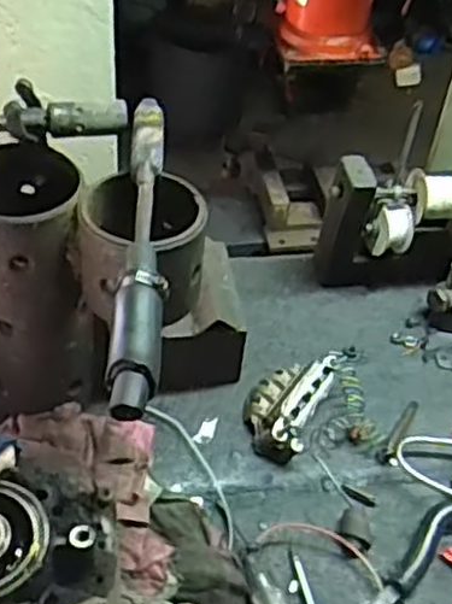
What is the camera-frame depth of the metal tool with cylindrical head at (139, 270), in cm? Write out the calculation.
Edge pixels: (155, 99), (121, 420)
Physical size across the line of sight ≈ 20.5 cm
Apparent size = √((155 - 121)² + (420 - 99)²) = 323 px
Focal length ≈ 800 px
Depth = focal length × physical size / apparent size = 800 × 20.5 / 323 = 50.8 cm
